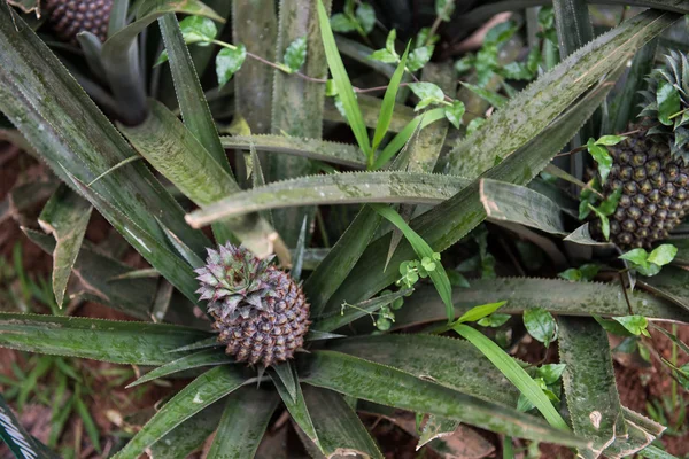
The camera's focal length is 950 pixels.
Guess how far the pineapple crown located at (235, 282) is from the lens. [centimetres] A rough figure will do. About 93 centimetres from the camera.
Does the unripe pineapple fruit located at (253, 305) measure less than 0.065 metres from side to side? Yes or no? No
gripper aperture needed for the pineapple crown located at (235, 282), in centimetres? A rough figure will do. 8 centimetres or so.
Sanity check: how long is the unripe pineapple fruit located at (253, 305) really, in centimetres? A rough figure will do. That's around 14 centimetres.
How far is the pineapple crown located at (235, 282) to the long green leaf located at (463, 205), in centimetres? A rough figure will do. It comes to 23 centimetres.
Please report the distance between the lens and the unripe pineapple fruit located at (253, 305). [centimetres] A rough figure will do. The camera is 94 centimetres from the unripe pineapple fruit located at (253, 305).
